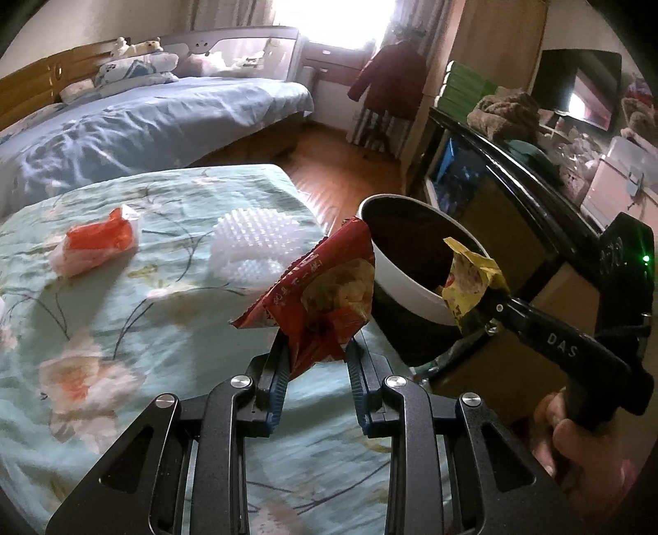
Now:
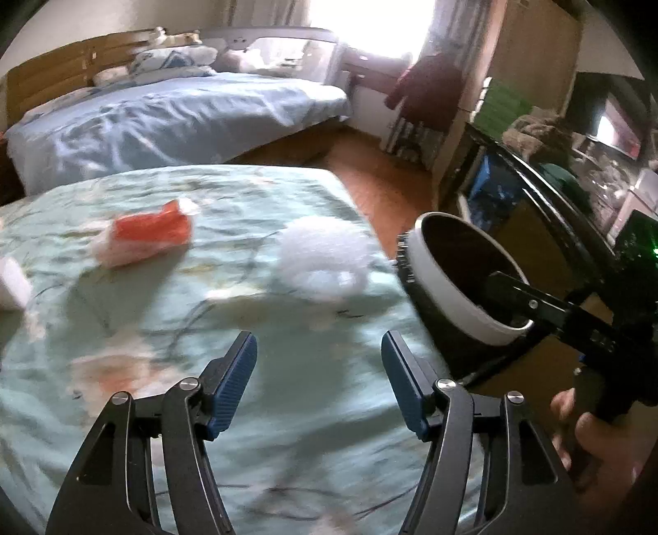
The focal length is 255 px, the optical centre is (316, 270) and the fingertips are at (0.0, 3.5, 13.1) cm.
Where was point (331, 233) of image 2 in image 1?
[260, 223]
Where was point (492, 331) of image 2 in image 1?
[446, 311]
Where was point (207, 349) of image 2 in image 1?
[148, 345]
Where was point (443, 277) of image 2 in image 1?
[385, 259]
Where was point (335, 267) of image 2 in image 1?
[260, 256]
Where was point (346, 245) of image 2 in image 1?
[272, 233]
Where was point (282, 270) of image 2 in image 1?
[212, 264]
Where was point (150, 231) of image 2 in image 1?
[97, 239]
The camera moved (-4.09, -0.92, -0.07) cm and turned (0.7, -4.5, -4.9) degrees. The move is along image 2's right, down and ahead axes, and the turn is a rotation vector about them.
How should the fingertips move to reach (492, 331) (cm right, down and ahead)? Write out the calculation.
Same point in image 1: (446, 311)
Lens distortion: too large to triangulate
Depth by eye ≈ 20.1 cm
Right of the camera ≈ 17.2 cm
Down from the camera ≈ 5.9 cm
Offset = (right, down, depth) − fingertips = (17.2, 5.9, 20.1) − (0.0, 3.5, 13.1) = (17.2, 2.4, 7.0) cm
If I closed now, would that point be between the fingertips? no
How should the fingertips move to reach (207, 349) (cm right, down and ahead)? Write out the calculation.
Same point in image 1: (148, 345)
Lens distortion: too large to triangulate
Depth by eye ≈ 16.6 cm
Right of the camera ≈ -7.9 cm
Down from the camera ≈ 5.7 cm
Offset = (right, down, depth) − fingertips = (-7.9, 5.7, 16.6) − (0.0, 3.5, 13.1) = (-7.9, 2.2, 3.5) cm
If I closed now, would that point be between the fingertips? no
